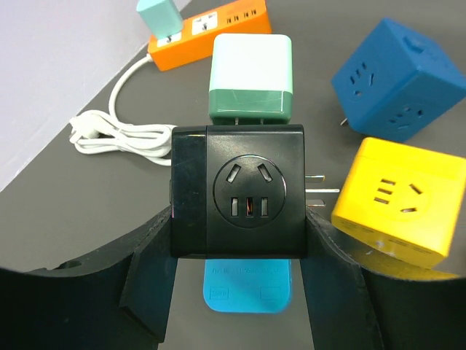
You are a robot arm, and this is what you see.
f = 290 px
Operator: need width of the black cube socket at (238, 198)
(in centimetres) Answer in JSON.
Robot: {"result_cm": 5.7}
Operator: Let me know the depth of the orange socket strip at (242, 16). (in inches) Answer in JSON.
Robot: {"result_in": 13.3}
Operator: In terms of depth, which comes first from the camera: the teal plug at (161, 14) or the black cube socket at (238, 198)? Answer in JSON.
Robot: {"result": "black cube socket"}
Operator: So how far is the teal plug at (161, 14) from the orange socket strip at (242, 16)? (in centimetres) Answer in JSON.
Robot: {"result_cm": 10.0}
